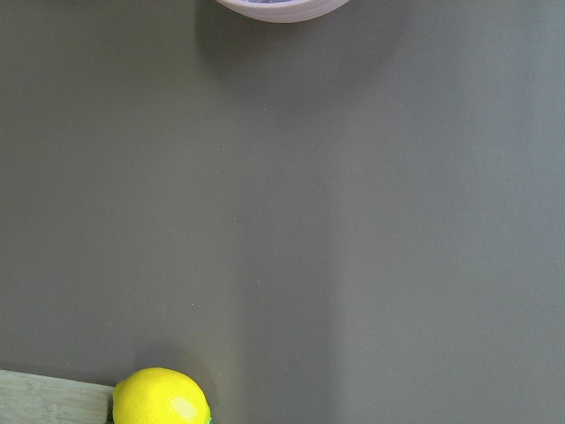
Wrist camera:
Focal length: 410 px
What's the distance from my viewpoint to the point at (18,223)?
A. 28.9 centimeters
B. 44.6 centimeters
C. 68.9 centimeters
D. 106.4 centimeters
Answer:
B
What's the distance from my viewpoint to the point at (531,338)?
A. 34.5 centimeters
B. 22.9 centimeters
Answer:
A
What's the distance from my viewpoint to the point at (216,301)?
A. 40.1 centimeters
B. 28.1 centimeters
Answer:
A
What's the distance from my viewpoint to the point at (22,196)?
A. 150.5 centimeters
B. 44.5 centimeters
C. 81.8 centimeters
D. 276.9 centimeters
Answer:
B
